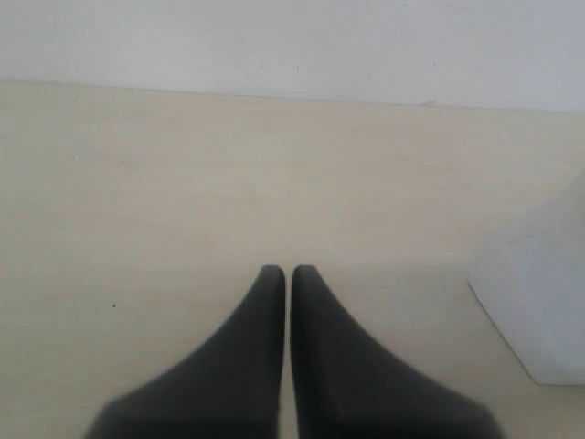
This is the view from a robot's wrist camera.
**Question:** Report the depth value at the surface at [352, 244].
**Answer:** approx. 42.3 cm

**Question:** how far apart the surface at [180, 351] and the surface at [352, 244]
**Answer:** approx. 18.7 cm

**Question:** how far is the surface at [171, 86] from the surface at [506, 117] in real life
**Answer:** approx. 52.8 cm

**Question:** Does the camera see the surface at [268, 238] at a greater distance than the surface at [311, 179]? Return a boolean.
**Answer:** false

